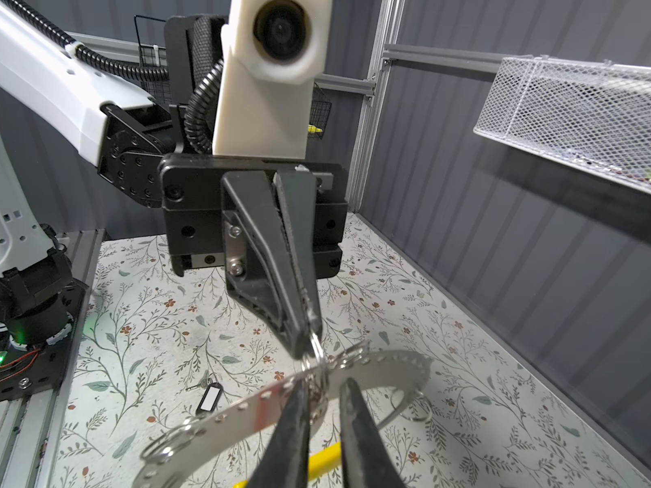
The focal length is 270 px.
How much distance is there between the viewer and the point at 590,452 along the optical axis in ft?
1.368

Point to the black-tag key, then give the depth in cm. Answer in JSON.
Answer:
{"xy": [209, 397], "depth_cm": 39.8}

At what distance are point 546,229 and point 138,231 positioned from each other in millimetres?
929

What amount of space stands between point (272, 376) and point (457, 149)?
59.5 centimetres

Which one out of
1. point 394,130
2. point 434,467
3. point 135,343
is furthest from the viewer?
point 394,130

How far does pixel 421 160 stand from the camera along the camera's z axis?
2.385ft

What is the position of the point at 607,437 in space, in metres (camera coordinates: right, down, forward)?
(0.458, 0.294, 0.447)

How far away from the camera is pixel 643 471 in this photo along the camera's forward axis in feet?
1.346

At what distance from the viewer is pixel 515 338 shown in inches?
22.80

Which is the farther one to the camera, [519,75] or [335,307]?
[335,307]

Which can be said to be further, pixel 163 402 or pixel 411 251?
pixel 411 251

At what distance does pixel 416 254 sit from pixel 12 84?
31.06 inches

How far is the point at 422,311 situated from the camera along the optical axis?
0.609 m

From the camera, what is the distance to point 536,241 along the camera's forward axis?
0.517m

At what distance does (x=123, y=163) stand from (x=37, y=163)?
58.1cm

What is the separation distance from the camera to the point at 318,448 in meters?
0.370

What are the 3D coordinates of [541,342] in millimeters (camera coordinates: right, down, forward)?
(423, 180, 535)

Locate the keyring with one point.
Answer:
(386, 363)

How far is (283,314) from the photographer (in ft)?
0.323
